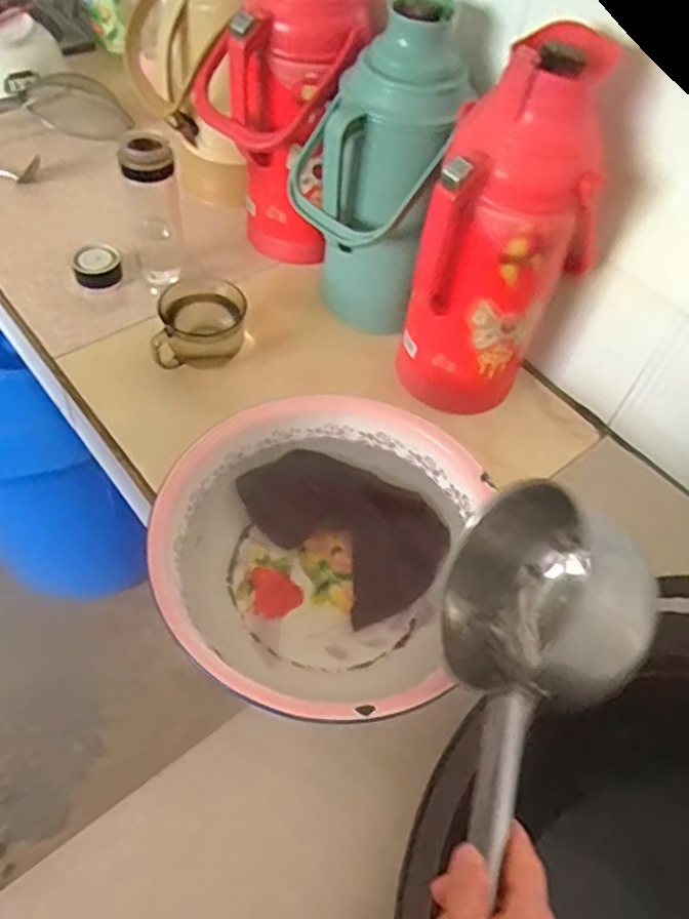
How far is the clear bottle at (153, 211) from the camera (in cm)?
89.3
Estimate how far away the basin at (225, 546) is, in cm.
66.3
